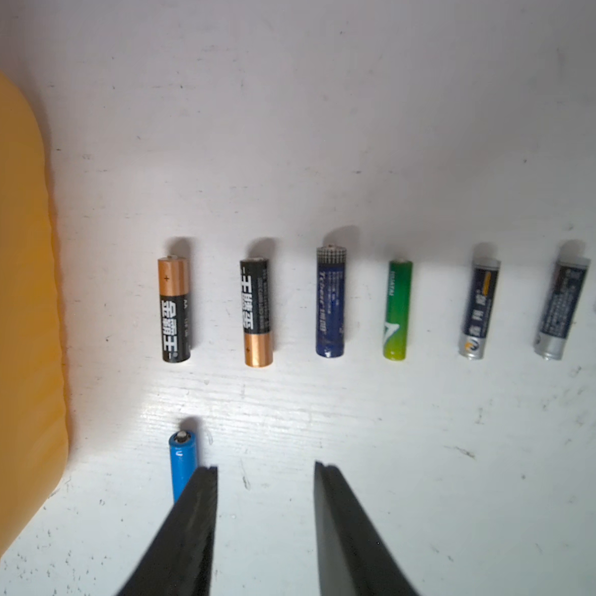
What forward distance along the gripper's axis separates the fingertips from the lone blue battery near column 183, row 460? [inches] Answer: 2.3
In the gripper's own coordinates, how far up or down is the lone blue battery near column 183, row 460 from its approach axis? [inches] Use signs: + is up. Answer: -2.5
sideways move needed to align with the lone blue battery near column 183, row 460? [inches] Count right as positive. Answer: -1.6
